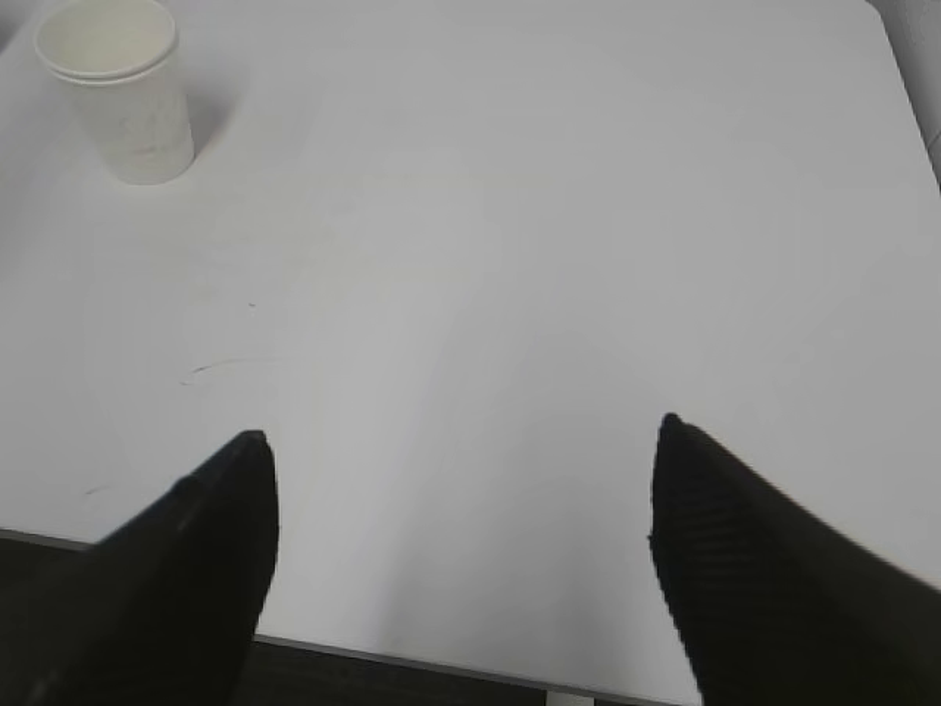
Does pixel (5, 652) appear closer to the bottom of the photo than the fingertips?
Yes.
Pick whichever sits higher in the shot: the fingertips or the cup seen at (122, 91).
The cup seen at (122, 91) is higher in the shot.
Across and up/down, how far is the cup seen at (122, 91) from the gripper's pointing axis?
It's 17.6 cm to the left and 2.7 cm up.
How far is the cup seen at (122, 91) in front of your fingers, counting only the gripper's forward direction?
30.6 cm or so.
